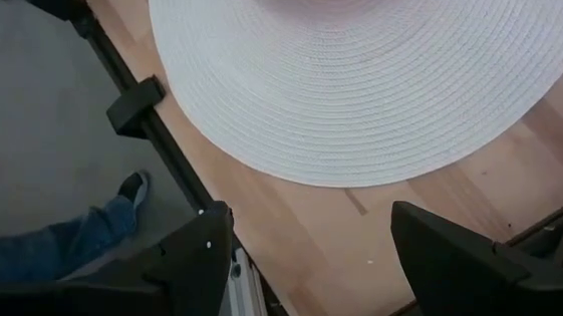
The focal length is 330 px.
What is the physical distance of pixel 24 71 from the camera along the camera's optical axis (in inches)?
59.67

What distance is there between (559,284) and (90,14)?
413mm

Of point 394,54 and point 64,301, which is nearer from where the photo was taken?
point 64,301

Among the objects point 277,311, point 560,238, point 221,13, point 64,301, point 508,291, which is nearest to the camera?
point 64,301

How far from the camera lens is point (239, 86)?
0.948 ft

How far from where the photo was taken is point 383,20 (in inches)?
10.21

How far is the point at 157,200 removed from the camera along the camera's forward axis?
1288 millimetres

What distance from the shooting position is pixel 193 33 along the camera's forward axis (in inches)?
11.92

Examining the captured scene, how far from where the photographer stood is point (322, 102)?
270mm

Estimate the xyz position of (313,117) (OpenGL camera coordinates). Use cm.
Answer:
(2.7, 3.3, -27.2)

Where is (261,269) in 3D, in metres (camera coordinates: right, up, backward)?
(-0.017, -0.096, -0.280)

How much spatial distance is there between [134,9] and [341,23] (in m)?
0.207

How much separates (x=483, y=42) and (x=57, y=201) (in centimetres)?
166.8

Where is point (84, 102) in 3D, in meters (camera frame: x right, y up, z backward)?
(-0.856, 0.241, -1.409)

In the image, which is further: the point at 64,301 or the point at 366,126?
the point at 366,126

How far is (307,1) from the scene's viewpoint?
27.6 centimetres

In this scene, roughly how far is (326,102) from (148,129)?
6.86 inches

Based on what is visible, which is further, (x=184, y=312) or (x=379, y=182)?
(x=379, y=182)

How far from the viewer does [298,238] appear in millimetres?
273

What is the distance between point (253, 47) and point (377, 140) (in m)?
0.134

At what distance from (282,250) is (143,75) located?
0.214 metres

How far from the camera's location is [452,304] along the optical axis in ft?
0.248

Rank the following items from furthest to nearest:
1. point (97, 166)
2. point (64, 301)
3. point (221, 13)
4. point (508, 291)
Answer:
point (97, 166), point (221, 13), point (508, 291), point (64, 301)
